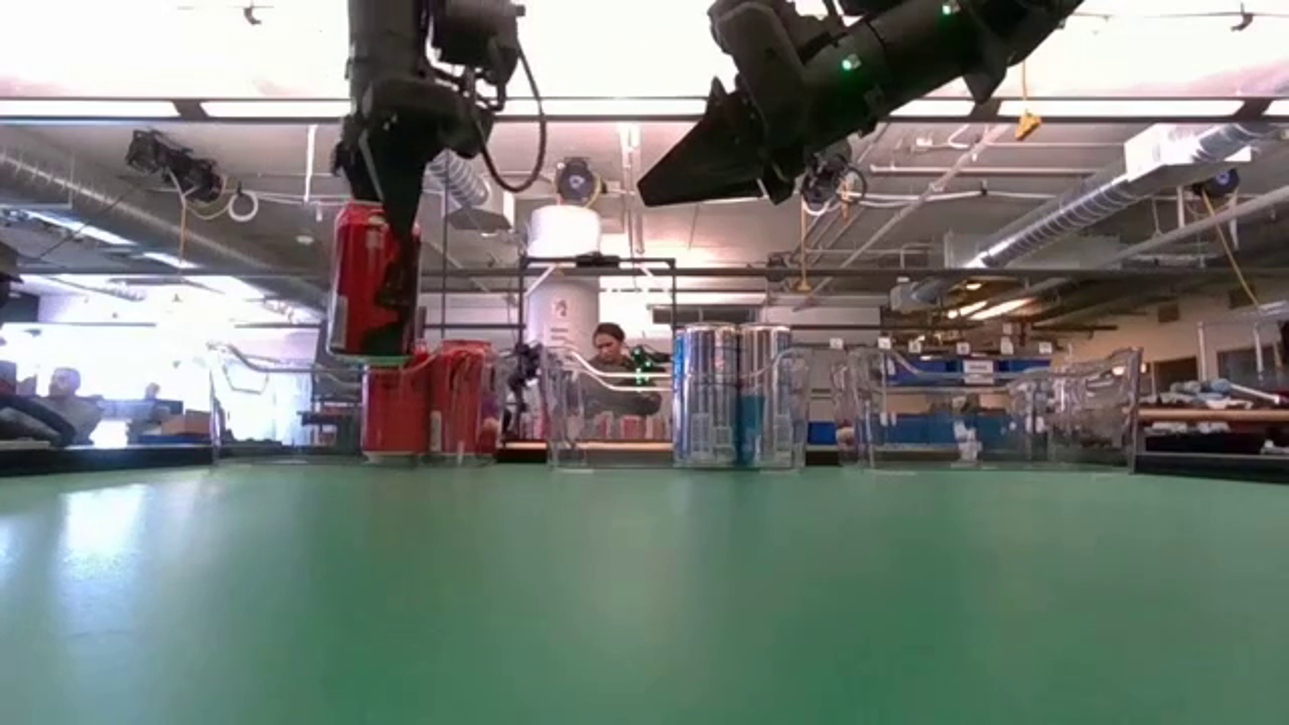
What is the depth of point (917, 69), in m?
0.364
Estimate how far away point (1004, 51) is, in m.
0.357
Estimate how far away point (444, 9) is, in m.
0.533
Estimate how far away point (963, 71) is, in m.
0.376
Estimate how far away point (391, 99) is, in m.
0.440
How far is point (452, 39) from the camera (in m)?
0.533
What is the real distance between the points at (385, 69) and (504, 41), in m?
0.103
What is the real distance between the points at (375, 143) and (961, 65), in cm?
38.7
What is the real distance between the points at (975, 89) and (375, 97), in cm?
37.8
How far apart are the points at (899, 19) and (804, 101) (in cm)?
10.3
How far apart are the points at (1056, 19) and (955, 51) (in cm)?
6.2
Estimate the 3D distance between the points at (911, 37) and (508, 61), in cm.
34.1
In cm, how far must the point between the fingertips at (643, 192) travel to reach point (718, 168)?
5.5
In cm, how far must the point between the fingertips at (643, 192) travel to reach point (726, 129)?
6.4
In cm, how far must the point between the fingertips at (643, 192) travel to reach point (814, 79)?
11.9
